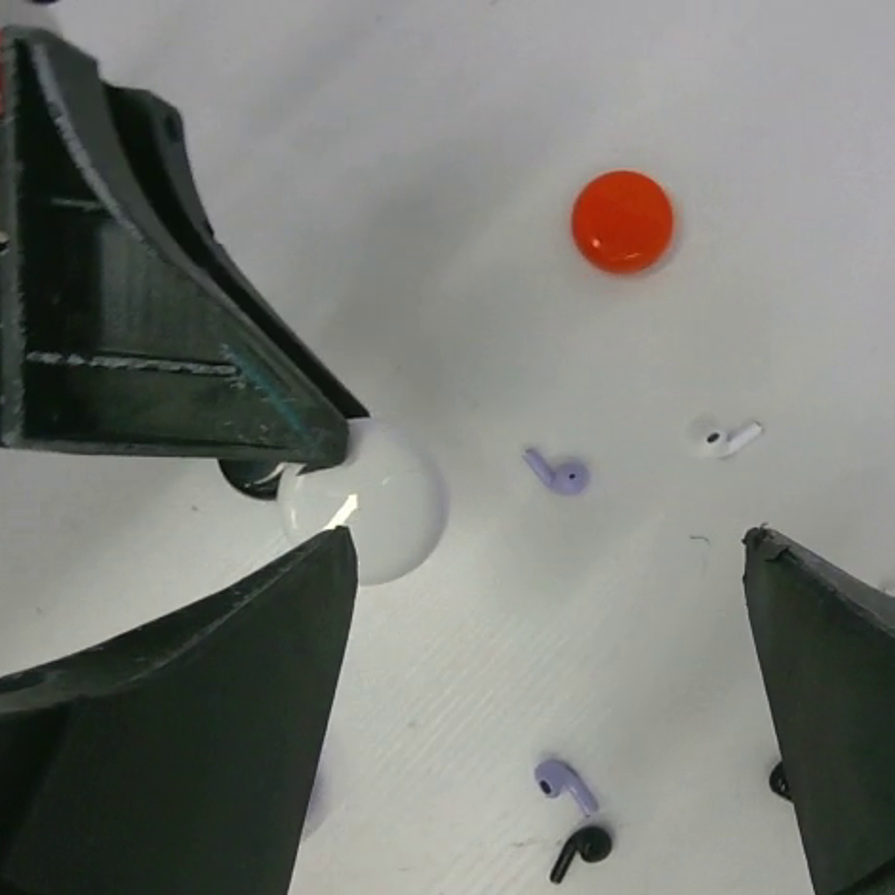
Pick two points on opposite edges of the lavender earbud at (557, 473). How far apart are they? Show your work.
Actual size ≈ 2.9 cm
Edges: (528, 465), (587, 482)
Size in the image = √((587 − 528)² + (482 − 465)²) = 61 px
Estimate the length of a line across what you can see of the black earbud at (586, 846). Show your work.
Actual size ≈ 2.7 cm
Edges: (555, 863), (609, 835)
Size in the image = √((609 − 555)² + (863 − 835)²) = 61 px
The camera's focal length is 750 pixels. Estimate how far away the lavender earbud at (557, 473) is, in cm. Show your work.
Distance = focal length × actual size / size in the image = 750 × 2.9 / 61 = 35.7 cm
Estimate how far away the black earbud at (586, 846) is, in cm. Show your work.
Distance = focal length × actual size / size in the image = 750 × 2.7 / 61 = 33.2 cm
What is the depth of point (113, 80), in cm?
39.5
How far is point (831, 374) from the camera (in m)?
0.352
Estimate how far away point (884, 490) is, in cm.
34.4
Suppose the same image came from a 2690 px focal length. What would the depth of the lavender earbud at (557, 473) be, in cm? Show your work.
Distance = focal length × actual size / size in the image = 2690 × 2.9 / 61 = 127.9 cm
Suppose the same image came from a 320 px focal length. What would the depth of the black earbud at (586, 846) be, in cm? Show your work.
Distance = focal length × actual size / size in the image = 320 × 2.7 / 61 = 14.2 cm
